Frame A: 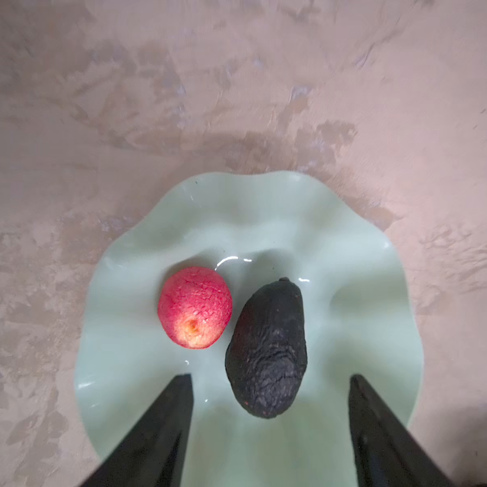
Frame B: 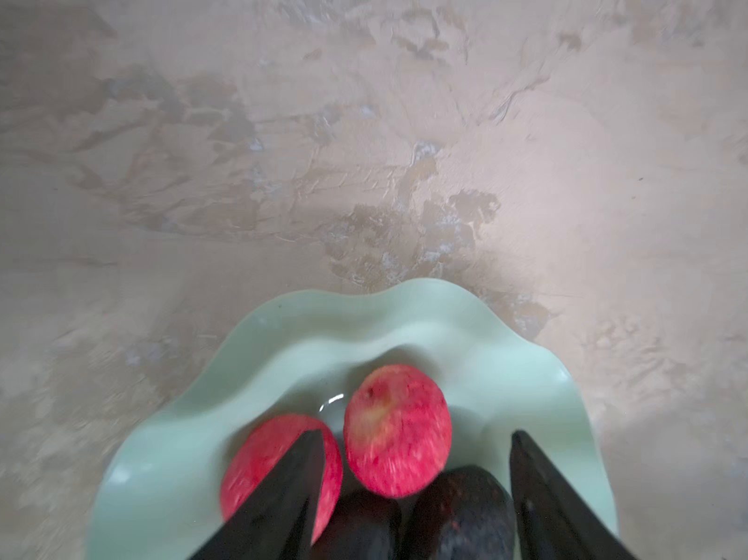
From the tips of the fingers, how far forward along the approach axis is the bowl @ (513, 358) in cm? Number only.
6.1
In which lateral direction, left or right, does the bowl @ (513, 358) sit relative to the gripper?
right
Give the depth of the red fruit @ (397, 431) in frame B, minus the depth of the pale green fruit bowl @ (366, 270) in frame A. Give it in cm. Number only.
-6.2
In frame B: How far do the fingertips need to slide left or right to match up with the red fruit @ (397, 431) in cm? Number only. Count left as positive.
0.6
